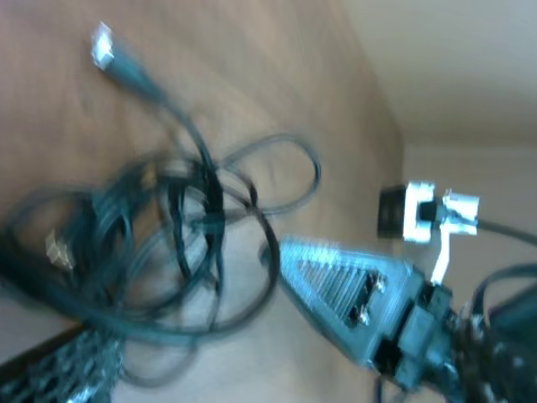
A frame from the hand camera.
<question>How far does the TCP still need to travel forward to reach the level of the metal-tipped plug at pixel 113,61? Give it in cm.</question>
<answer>The metal-tipped plug at pixel 113,61 is 15.5 cm ahead.</answer>
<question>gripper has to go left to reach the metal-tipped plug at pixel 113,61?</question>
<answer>yes</answer>
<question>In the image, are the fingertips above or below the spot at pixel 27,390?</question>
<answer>The fingertips appear above the spot at pixel 27,390 in the image.</answer>
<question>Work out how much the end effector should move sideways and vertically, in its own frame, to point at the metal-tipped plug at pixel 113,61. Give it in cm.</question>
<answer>Move 10.6 cm to the left and 5.4 cm up.</answer>
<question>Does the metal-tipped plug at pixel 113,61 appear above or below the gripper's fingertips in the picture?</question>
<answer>In the picture, the metal-tipped plug at pixel 113,61 is above the gripper's fingertips.</answer>
